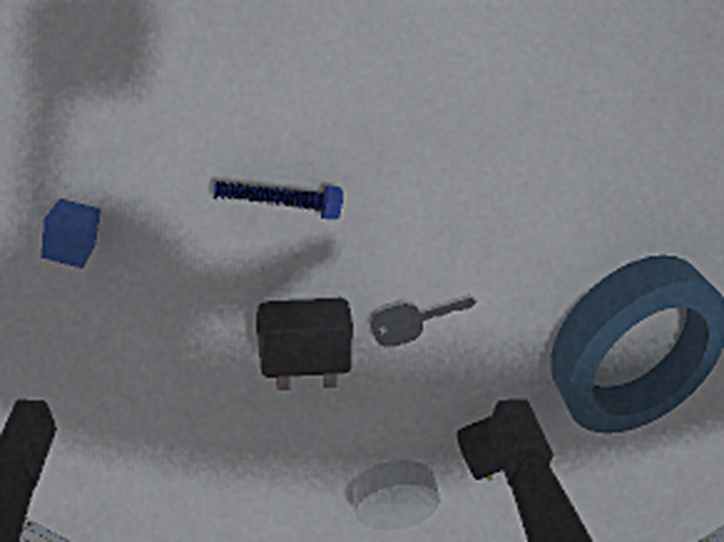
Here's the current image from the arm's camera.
the block near (70,232) or the charger near (304,339) in front: block
point-to-point distance the charger near (304,339)–the bolt near (284,195) (centimetres): 6.1
the point at (546,381) z-depth (centimetres): 28.8
